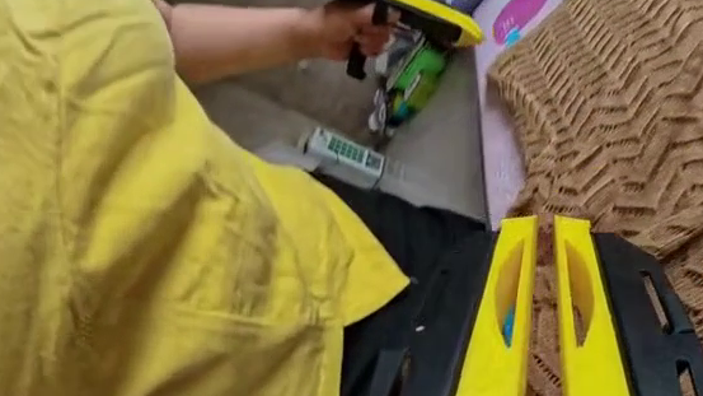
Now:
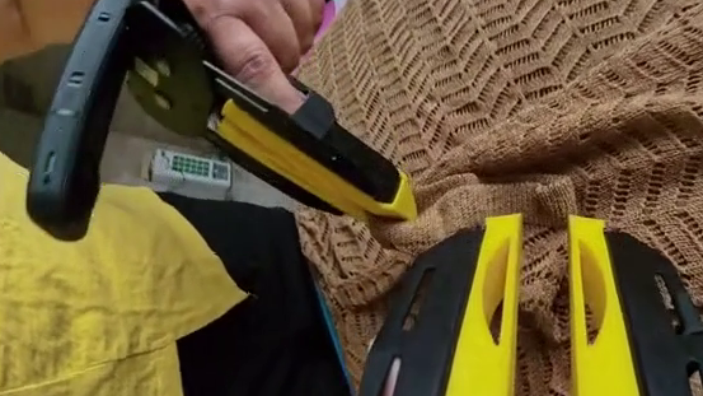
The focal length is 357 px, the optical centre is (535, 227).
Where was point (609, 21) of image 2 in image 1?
out of view
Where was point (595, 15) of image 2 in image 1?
out of view
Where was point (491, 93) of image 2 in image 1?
out of view
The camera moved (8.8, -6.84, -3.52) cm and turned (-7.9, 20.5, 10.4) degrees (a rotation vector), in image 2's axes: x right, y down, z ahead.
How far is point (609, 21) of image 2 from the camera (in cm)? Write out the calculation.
In image 1: out of view, so can't triangulate
Depth by eye ≈ 20.7 cm
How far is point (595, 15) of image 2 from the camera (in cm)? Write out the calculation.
In image 1: out of view, so can't triangulate
Depth by eye ≈ 21.2 cm
